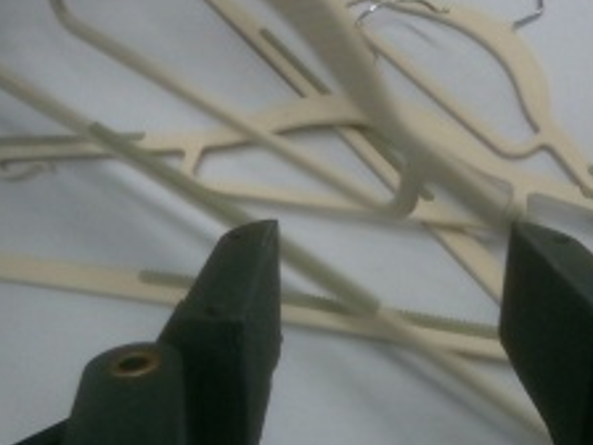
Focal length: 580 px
Question: which one is more distant the surface at <54, 99> or the surface at <493, 319>
Answer: the surface at <54, 99>

Question: From this vantage point, how far off is the surface at <589, 226>? Round it.
Answer: 25 cm

Question: Tell me how far into the scene the surface at <525, 101> sits, measured from the camera. Round it.
Answer: 29 cm

Question: For this image, determine the depth of the surface at <157, 234>. Round it.
Answer: 25 cm

Question: What's the camera depth reading for the surface at <3, 350>? Round it.
Answer: 23 cm

